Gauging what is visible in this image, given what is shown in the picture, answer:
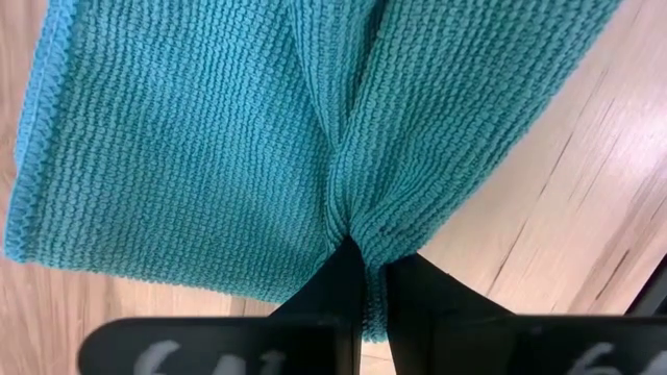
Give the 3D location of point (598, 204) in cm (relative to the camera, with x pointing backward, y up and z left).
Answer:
(-9.7, -0.4, -7.6)

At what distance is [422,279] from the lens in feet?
0.24

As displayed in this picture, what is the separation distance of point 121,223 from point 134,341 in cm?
7.6

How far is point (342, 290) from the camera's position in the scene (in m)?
0.07

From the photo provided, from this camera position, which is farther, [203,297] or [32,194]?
[203,297]

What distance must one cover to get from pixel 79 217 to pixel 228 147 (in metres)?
0.05

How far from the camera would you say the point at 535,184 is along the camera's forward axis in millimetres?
96

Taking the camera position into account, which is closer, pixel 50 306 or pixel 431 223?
pixel 431 223

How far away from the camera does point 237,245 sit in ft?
0.34

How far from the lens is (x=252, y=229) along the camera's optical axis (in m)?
0.10

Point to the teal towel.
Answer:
(360, 234)

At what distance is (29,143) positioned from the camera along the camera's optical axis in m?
0.09

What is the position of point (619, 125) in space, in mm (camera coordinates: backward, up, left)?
(-87, 17, -74)

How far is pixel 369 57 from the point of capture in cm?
8.5

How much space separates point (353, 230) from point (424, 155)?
0.091ft

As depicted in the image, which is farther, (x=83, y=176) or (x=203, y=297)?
(x=203, y=297)

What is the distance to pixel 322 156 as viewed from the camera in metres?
0.10

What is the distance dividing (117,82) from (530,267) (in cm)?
13.0
